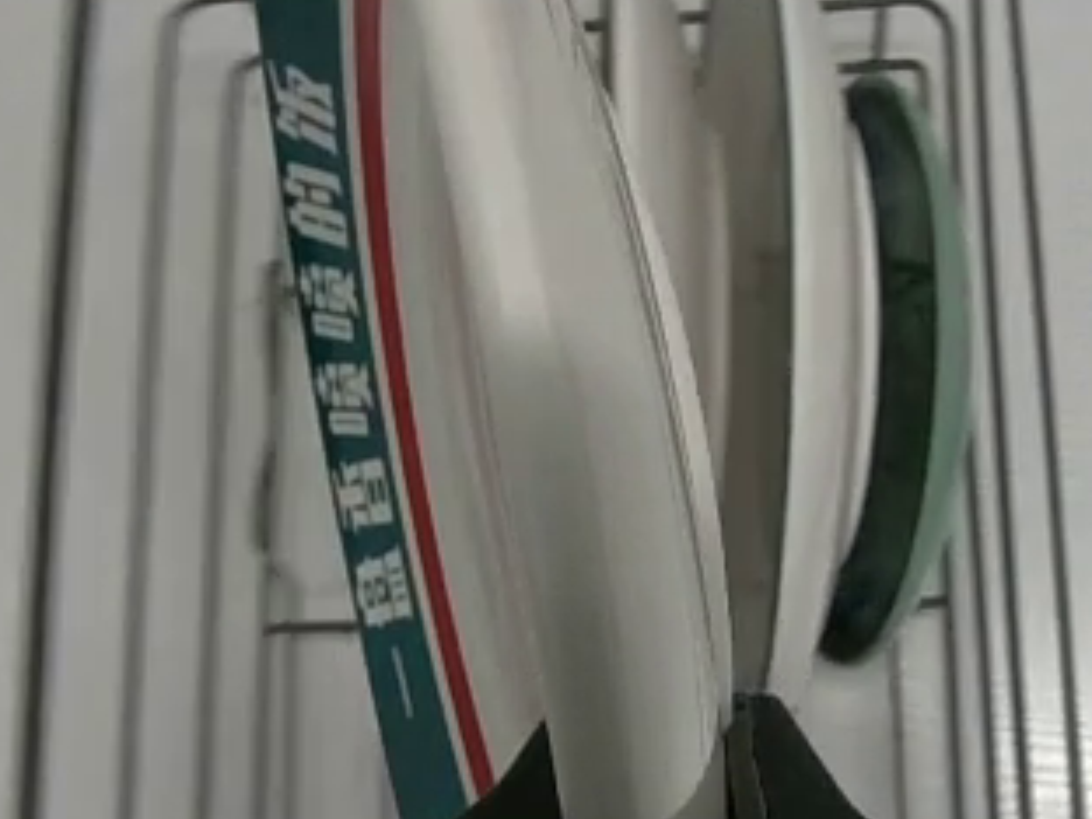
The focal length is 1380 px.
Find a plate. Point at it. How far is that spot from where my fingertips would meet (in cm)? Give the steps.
Where the fingertips would meet: at (668, 724), depth ~ 14.9 cm
Plate: at (922, 439), depth ~ 29.2 cm
Forward = object depth - fingertip depth = 29.2 - 14.9 = 14.3 cm
Right of the fingertips ~ 5.1 cm
Down from the fingertips ~ -4.0 cm
Total distance = sqrt(forward**2 + right**2 + down**2) = sqrt(14.3**2 + 5.1**2 + (-4.0)**2) = 15.7 cm
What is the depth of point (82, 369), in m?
0.473
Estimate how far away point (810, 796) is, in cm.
10.9
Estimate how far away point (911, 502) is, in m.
0.297
